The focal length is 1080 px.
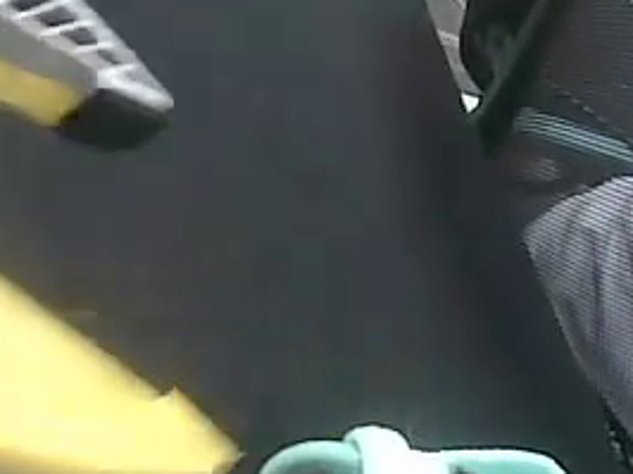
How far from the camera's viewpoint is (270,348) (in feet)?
1.619

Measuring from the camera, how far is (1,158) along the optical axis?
0.476 metres

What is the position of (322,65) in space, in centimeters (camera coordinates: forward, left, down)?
(66.1, -0.4, -10.1)

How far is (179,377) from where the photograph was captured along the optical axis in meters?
0.455

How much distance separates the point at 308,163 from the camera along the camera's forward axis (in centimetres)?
59.6

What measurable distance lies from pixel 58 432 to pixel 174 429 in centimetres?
2.1

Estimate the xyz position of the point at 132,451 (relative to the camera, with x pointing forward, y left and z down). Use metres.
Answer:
(0.148, 0.025, 0.029)

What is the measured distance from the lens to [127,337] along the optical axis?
0.453m

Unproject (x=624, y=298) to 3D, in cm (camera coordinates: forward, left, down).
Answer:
(79.0, -23.1, 4.5)

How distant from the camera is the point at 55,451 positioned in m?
0.139

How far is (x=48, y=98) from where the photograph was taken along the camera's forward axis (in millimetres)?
188

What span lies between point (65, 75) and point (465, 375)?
40.5 centimetres

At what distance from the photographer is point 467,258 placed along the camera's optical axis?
24.63 inches

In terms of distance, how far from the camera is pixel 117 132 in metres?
0.195

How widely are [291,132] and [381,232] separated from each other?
7.3 centimetres

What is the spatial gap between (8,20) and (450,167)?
0.518m
